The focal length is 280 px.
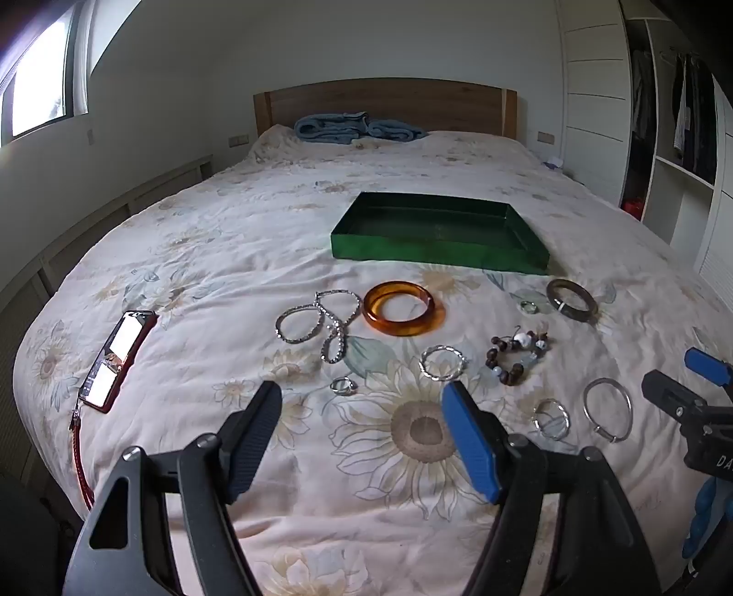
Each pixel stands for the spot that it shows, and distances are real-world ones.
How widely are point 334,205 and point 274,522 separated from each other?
1.820 feet

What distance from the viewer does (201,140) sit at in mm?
1588

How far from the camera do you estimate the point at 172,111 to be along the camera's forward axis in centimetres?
117.5

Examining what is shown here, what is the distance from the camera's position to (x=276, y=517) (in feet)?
0.467

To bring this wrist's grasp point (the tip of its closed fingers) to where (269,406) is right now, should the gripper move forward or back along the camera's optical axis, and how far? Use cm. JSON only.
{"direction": "back", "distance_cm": 3.2}

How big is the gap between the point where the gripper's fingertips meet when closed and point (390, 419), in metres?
0.082

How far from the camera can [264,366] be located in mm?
242

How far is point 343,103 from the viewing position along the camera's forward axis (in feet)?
4.982

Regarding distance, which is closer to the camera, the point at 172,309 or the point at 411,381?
the point at 411,381

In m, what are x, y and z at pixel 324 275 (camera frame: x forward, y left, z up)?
(0.350, 0.048, 0.042)

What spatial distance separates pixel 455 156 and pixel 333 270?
1171mm

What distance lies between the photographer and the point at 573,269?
339 mm

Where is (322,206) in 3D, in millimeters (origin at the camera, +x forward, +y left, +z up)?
(561, 84, 213)

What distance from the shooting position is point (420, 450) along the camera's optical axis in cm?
17.4

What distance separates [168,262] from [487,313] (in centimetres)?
51.5

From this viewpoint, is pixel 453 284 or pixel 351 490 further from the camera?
pixel 453 284

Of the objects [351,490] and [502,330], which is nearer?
[351,490]

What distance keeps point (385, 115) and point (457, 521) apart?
201.0 centimetres

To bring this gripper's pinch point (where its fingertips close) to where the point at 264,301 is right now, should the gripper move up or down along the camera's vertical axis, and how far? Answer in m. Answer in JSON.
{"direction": "up", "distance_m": 0.042}

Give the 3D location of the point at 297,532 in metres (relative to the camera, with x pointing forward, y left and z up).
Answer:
(0.132, 0.041, -0.141)

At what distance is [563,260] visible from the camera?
0.359 m

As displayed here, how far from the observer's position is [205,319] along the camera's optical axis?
294 mm

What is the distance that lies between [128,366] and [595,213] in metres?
1.063

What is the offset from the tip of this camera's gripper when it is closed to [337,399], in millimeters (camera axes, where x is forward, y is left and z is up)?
(82, 19, -37)

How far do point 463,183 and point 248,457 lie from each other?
2.710ft

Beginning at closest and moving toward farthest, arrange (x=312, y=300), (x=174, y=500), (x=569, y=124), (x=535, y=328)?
(x=174, y=500) → (x=535, y=328) → (x=312, y=300) → (x=569, y=124)

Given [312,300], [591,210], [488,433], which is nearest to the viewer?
[488,433]
